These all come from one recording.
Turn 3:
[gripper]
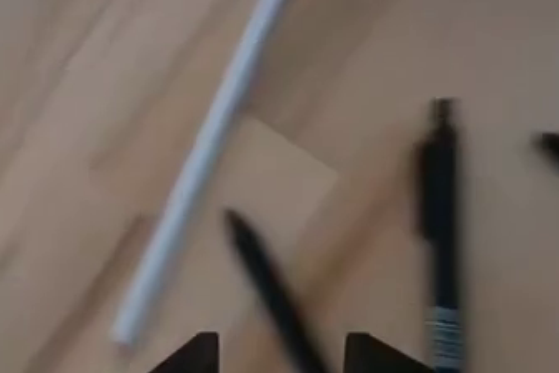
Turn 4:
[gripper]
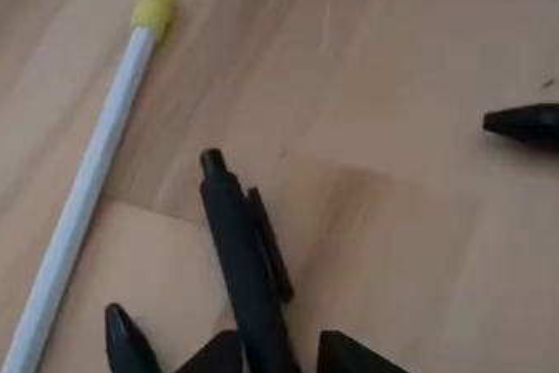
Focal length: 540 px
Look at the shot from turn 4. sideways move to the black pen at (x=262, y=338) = left by 0.6 centimeters
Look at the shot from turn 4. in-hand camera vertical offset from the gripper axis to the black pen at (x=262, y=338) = up by 0.5 centimeters
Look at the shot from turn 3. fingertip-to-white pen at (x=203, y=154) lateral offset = left by 2.3 centimeters
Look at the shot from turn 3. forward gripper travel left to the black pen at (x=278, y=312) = 6.6 centimeters
